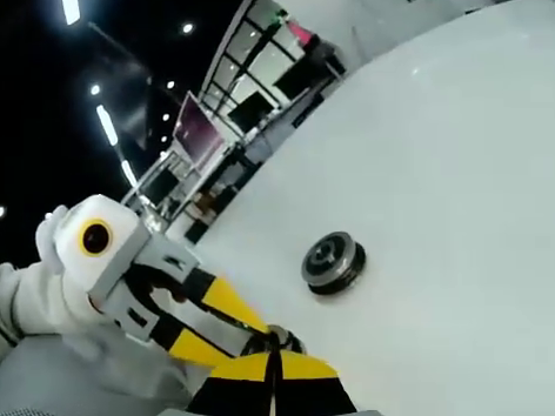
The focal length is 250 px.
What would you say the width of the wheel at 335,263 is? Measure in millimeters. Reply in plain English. To grasp the wheel at 335,263, the gripper must open about 40 millimeters.
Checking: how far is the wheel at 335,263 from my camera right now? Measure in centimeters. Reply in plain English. From the lens, the wheel at 335,263 is about 14.7 centimeters away.
